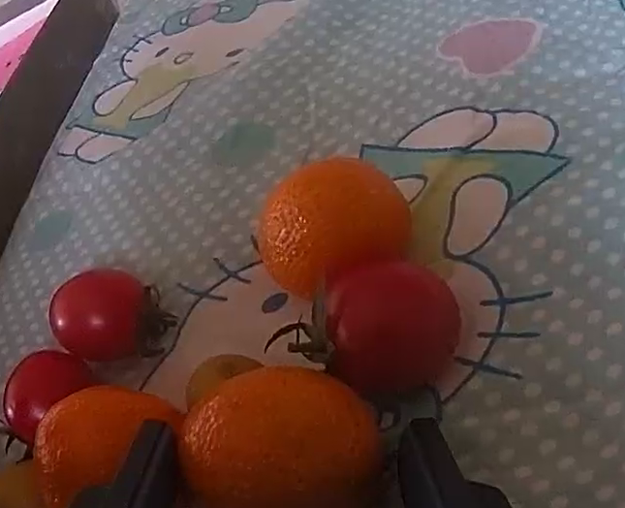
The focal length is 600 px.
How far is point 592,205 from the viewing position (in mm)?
137

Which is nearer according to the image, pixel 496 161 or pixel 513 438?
pixel 513 438

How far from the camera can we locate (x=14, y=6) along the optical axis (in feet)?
1.078

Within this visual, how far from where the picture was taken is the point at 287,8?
24.7cm

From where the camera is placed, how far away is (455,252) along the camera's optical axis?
0.147 metres

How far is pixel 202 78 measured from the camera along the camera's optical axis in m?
0.236

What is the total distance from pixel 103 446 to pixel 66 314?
0.177 ft

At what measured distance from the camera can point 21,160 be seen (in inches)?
9.52

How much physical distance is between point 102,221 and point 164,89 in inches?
2.79

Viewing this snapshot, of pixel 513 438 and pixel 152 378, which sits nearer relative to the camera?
pixel 513 438

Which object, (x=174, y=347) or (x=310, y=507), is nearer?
(x=310, y=507)

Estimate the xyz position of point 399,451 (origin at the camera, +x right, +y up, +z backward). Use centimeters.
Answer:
(1.7, -3.7, -10.7)

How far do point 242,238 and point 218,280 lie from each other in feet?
0.049

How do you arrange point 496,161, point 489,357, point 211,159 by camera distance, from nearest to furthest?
point 489,357
point 496,161
point 211,159

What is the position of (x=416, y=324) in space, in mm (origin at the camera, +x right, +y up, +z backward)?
(21, -14, -121)

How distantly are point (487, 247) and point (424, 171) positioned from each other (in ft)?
0.110

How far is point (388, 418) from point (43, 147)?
210mm

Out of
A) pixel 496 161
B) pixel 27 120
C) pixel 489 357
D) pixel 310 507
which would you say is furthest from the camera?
pixel 27 120

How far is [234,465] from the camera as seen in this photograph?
0.102m

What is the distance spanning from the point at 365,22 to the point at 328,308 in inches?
5.40

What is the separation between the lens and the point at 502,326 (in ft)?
0.428

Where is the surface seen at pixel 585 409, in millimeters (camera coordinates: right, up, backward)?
(56, -31, -110)

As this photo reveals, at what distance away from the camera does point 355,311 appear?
12.3 cm
